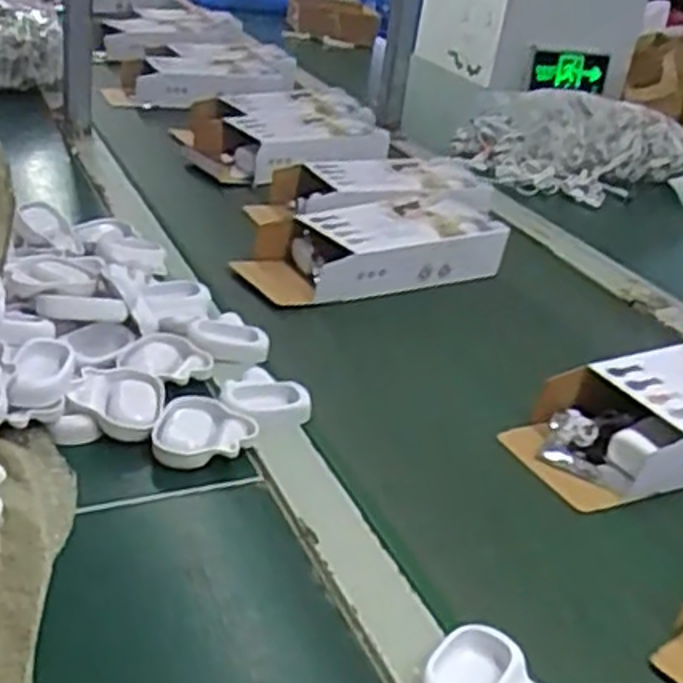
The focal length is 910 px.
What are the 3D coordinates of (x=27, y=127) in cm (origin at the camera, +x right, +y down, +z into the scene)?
(-37.5, -25.6, 108.9)

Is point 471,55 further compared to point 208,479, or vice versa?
point 471,55

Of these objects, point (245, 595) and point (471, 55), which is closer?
point (245, 595)

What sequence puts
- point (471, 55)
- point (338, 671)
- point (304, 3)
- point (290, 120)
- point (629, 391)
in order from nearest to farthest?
point (338, 671)
point (629, 391)
point (290, 120)
point (304, 3)
point (471, 55)

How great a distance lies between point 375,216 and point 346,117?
1.079 feet

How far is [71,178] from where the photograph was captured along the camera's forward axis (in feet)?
3.23

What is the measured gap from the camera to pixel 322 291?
2.490 feet

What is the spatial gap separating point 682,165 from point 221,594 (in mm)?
935

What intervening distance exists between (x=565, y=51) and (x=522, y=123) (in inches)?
57.62

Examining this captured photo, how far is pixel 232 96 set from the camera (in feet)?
3.80

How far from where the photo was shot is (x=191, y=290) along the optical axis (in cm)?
71.8

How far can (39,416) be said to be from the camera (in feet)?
1.79

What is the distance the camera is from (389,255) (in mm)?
773

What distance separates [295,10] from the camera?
183.5 cm

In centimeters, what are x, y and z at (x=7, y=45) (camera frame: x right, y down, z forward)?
(-41.8, -37.0, 114.2)

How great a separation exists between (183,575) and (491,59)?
2.27 metres

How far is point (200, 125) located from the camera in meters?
1.11

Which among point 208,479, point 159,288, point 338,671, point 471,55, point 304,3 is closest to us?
point 338,671

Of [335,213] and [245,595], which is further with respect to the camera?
[335,213]

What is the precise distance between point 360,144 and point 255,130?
0.12m

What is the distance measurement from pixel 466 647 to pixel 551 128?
32.38 inches

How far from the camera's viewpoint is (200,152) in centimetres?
105.7

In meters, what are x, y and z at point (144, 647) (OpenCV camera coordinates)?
(-0.093, 0.144, 0.424)
